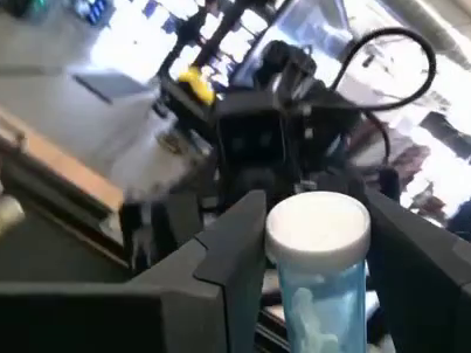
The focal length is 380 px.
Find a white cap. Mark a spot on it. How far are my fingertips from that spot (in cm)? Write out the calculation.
Where the fingertips would meet: pixel (310, 212), depth: about 11.0 cm
White cap: pixel (317, 240), depth: about 8.9 cm
Ahead = object depth - fingertip depth = 8.9 - 11.0 = -2.1 cm
Right of the fingertips: about 0.0 cm
Down from the fingertips: about 0.3 cm
Distance = sqrt(ahead^2 + right^2 + down^2) = sqrt((-2.1)^2 + 0.0^2 + 0.3^2) = 2.1 cm
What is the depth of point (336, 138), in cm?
33.2
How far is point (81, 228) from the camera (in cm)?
54.0
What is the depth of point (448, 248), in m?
0.069
